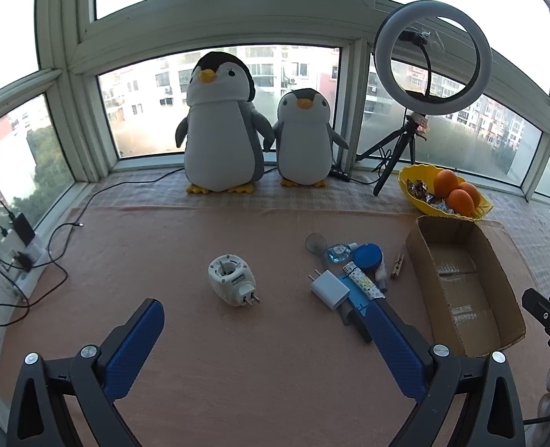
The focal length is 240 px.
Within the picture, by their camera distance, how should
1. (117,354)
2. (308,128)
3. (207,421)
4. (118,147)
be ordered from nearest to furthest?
1. (117,354)
2. (207,421)
3. (308,128)
4. (118,147)

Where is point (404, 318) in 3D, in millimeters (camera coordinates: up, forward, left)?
(-136, 294, -190)

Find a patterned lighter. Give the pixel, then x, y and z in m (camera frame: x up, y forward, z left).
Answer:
[364, 283], at (-0.086, 0.327, -0.131)

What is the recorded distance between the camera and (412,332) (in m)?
0.075

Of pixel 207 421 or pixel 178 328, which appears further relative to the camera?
pixel 178 328

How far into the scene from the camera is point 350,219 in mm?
451

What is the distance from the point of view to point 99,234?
41.1 cm

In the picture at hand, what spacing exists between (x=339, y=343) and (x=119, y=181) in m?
0.657

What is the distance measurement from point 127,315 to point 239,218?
0.867ft

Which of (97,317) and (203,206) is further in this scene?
(203,206)

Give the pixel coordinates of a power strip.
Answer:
[29,276]

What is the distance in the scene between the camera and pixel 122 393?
5.5 cm

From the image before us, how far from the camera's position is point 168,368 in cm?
24.0

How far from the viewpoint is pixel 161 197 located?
0.502m

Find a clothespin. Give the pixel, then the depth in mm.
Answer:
[397, 266], 353 mm

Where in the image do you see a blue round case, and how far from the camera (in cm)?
(367, 256), 35.5 cm

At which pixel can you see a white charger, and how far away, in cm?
(330,289), 30.9 cm

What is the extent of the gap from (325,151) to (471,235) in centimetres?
36.1

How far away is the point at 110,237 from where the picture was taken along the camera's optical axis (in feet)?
1.331

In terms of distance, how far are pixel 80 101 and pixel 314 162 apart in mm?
632

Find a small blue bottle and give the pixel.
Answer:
(339, 252)

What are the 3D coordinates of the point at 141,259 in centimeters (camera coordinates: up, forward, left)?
(-6.2, 36.8, 23.1)

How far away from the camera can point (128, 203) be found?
0.491 metres
